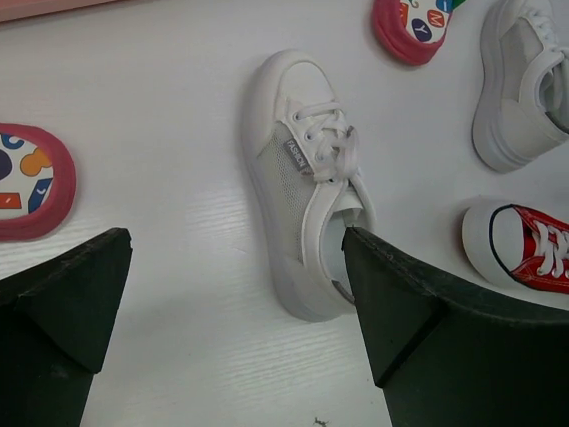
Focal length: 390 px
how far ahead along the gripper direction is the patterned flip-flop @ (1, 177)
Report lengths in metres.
0.092 m
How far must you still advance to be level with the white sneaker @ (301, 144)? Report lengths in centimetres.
14.3 cm
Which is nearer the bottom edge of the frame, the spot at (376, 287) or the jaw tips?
the spot at (376, 287)
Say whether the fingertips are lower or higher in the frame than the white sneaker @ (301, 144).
lower
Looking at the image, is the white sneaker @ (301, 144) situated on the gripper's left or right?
right
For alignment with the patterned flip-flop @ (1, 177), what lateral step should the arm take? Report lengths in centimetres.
16.3 cm left
